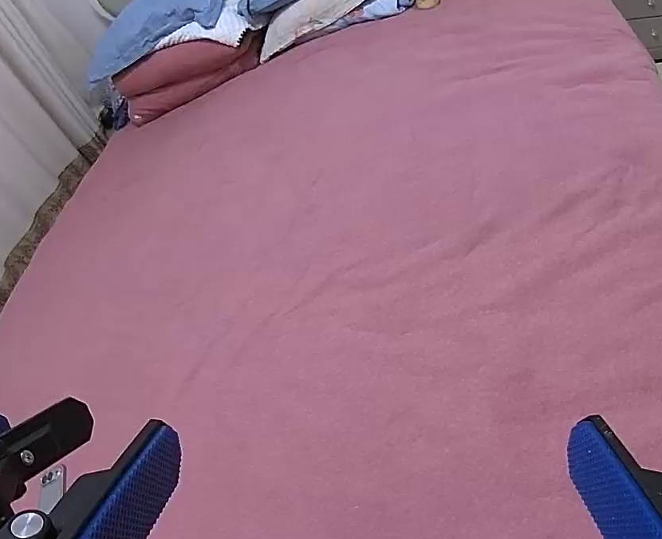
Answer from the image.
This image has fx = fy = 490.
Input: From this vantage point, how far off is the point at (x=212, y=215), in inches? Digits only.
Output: 38.8
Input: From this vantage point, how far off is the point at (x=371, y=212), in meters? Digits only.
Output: 0.752
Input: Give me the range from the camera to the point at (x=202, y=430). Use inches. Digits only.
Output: 24.9
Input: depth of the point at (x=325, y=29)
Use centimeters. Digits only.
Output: 140.7
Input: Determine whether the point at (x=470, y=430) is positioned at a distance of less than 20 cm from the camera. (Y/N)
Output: N
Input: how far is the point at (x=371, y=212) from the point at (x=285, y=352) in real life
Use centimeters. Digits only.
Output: 25.5
